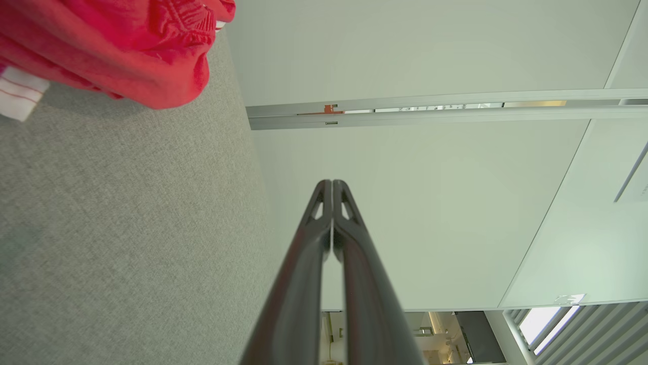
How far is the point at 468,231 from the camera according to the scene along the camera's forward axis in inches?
34.55

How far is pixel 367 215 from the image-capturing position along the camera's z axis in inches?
34.14

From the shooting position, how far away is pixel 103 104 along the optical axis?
0.145 meters

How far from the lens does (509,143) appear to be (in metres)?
0.704

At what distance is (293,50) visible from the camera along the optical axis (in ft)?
2.035

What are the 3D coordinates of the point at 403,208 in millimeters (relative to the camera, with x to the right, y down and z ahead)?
(276, 110, 848)

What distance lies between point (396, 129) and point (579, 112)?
47.5 cm

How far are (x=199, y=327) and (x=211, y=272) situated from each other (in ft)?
0.165

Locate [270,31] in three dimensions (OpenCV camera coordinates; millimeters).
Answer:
(-130, -358, 599)

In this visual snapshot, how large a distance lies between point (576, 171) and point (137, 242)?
1.076 metres

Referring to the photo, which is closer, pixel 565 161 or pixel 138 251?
pixel 138 251

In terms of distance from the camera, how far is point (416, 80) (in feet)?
2.094

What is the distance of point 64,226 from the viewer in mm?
125

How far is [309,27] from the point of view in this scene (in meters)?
0.590

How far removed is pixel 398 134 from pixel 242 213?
0.534 meters

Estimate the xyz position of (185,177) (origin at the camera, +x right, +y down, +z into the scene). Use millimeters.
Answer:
(-122, 0, 218)

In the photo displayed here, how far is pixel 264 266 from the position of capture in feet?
1.343

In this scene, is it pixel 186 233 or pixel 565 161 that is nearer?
pixel 186 233

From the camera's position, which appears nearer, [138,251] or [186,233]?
[138,251]

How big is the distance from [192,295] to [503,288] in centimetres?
123.4

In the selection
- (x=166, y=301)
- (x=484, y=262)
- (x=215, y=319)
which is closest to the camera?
(x=166, y=301)

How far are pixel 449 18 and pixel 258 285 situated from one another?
0.691 m

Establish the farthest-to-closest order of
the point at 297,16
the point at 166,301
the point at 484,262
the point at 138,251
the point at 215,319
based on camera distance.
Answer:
the point at 484,262
the point at 297,16
the point at 215,319
the point at 166,301
the point at 138,251
